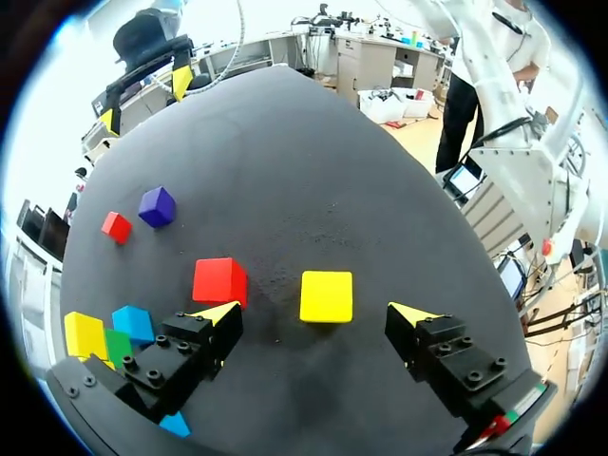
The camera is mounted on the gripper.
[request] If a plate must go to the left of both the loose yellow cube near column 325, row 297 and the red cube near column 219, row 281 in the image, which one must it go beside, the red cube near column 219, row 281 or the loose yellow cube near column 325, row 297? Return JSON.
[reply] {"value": "the red cube"}
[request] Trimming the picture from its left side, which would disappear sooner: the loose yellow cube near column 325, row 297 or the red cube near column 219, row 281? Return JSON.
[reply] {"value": "the red cube"}
